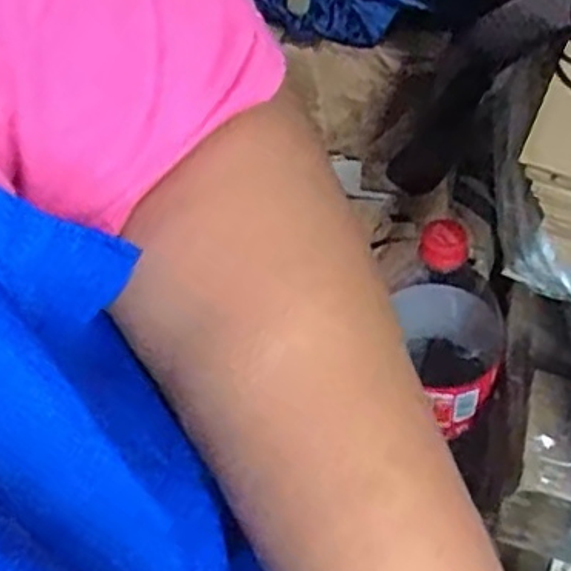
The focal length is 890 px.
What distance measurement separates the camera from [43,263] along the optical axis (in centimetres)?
19.9

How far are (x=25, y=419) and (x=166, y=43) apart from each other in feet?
0.355

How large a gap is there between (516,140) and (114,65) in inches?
10.15

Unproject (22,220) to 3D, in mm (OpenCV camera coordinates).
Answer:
(-57, -14, 191)

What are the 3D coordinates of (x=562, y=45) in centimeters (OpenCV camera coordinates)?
(13.3, -11.5, 42.2)

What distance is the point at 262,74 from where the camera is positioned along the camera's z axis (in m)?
0.268

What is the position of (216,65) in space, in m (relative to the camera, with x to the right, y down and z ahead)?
(-0.020, -0.063, 0.252)

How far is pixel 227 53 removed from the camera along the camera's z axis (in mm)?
254

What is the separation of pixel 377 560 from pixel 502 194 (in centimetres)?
24.0

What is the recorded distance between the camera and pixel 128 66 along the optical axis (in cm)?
23.4

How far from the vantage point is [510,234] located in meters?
0.430

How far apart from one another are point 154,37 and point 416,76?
1.125ft

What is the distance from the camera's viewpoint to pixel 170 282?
0.810 ft

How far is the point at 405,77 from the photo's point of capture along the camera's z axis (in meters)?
0.561

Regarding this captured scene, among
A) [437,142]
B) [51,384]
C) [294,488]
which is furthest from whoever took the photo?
[437,142]

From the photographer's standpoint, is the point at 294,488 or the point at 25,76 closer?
the point at 25,76

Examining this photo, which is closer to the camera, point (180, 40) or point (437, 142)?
point (180, 40)

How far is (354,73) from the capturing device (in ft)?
1.934

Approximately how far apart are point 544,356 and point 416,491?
40.4 centimetres

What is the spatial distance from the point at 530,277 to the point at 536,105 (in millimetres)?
84

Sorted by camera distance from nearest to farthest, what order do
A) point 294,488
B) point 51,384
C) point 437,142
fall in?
point 51,384
point 294,488
point 437,142

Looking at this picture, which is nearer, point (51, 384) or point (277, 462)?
point (51, 384)

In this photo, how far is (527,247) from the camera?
0.396 metres
